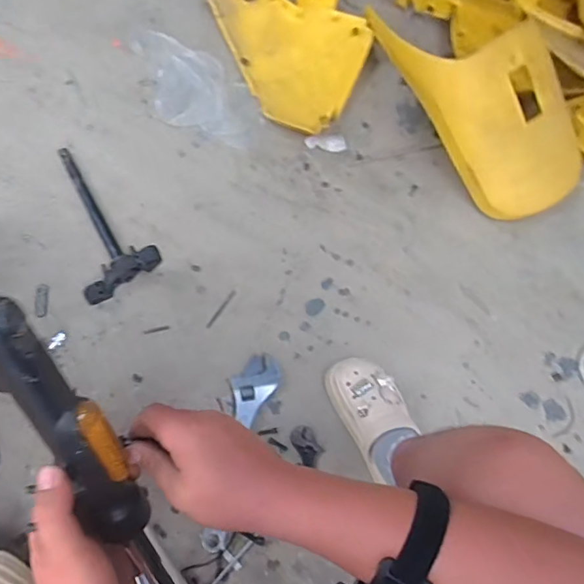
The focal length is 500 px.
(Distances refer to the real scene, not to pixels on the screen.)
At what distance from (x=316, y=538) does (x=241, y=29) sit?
4.081ft

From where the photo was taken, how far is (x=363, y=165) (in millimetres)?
1156

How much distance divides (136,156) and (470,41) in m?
0.791

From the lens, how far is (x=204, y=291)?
99.8 cm

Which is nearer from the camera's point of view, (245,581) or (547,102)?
(245,581)

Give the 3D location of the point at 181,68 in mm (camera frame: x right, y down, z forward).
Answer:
(-264, -520, 1200)

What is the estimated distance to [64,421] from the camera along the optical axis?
12.26 inches

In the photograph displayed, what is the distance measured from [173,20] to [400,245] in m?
0.788

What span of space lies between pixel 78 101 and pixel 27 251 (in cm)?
39.5

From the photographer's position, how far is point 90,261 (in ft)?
3.236

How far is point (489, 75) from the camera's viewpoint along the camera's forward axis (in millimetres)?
1037

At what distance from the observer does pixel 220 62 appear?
47.72 inches

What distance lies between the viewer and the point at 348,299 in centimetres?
102.1

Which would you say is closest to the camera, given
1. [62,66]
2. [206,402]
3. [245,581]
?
[245,581]

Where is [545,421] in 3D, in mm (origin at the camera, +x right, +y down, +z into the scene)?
(465, 243, 961)

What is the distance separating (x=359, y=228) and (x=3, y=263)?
74.2 cm

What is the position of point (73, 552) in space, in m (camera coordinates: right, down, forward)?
(-0.139, 0.166, 0.294)

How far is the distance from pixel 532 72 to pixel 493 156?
163mm

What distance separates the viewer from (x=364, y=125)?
118.8cm

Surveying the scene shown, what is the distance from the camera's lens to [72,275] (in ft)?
3.212

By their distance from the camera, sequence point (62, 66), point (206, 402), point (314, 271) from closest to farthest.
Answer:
point (206, 402)
point (314, 271)
point (62, 66)

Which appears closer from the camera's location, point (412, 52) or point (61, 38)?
point (412, 52)

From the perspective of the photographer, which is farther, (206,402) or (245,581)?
(206,402)
